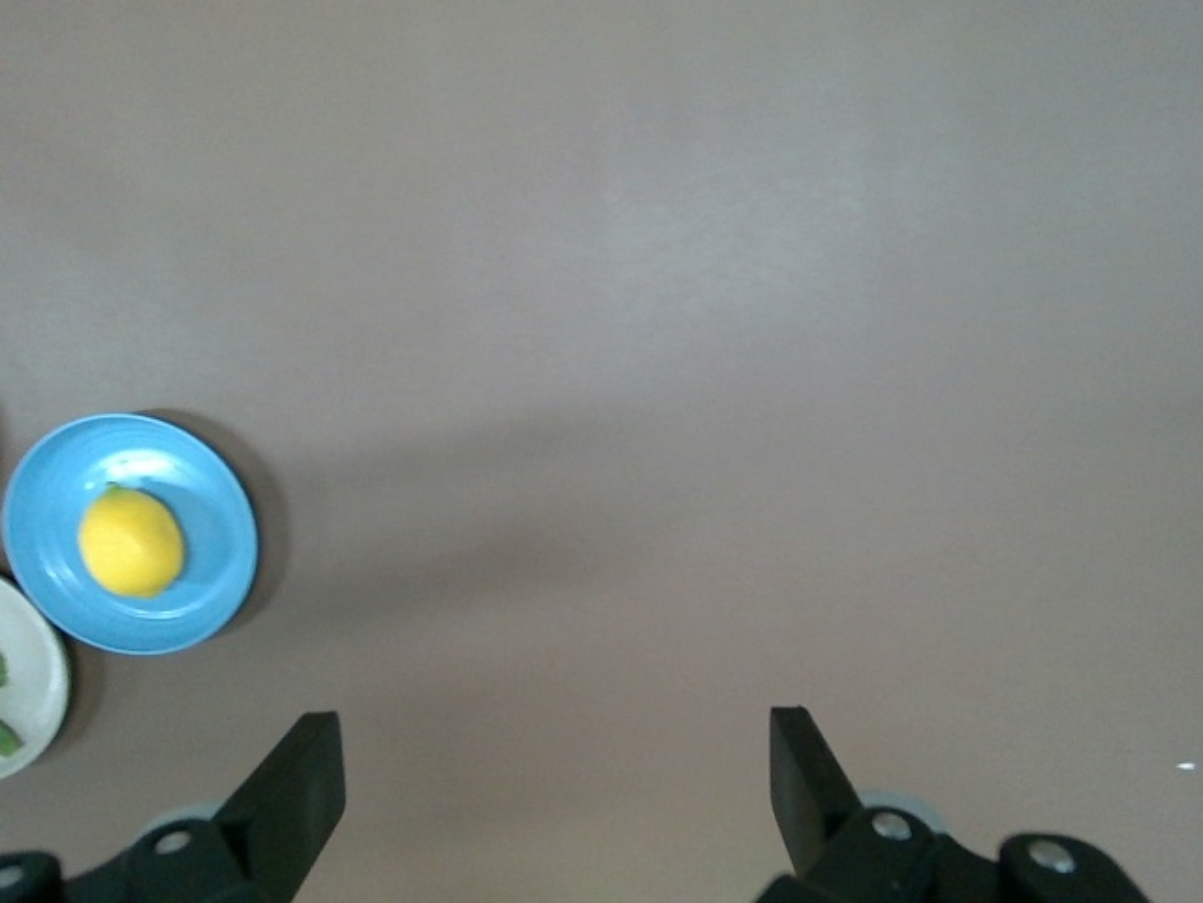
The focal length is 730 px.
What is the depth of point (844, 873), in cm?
9.3
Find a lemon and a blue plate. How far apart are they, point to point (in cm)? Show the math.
Lemon: pixel (134, 542), depth ≈ 53.5 cm
Blue plate: pixel (207, 567), depth ≈ 58.8 cm
Gap across the image ≈ 3.7 cm
Depth gap = 58.8 - 53.5 = 5.3 cm
Straight-line distance = √(gap across the image² + depth gap²) = √(3.7² + 5.3²) = 6.5 cm
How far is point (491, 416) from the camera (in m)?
0.58
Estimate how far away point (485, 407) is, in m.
0.58
